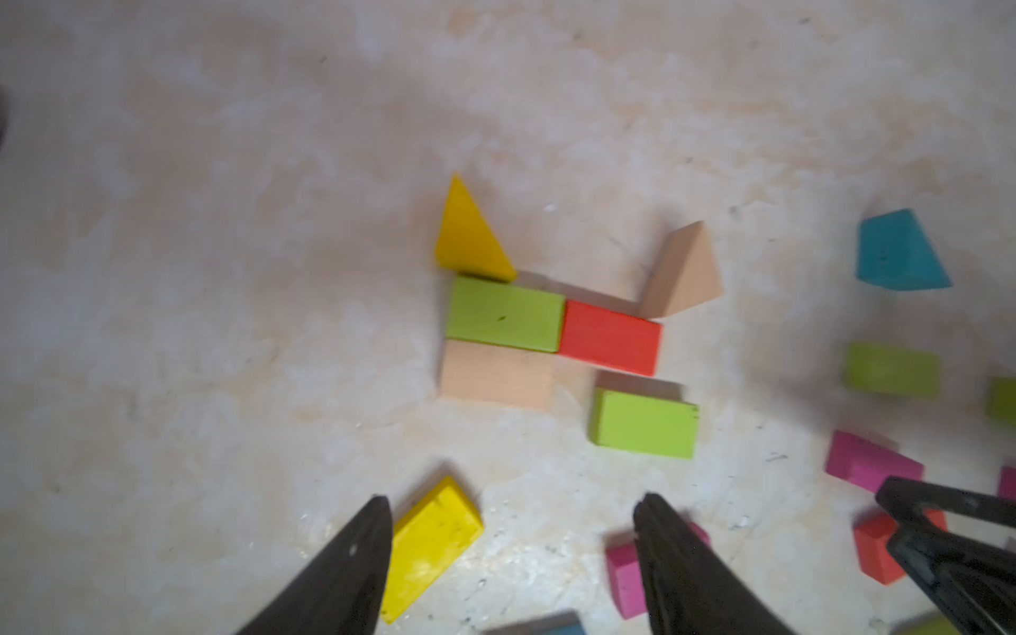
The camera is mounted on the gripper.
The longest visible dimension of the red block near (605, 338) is 5.7 cm.
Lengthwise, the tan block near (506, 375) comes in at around 5.9 cm.
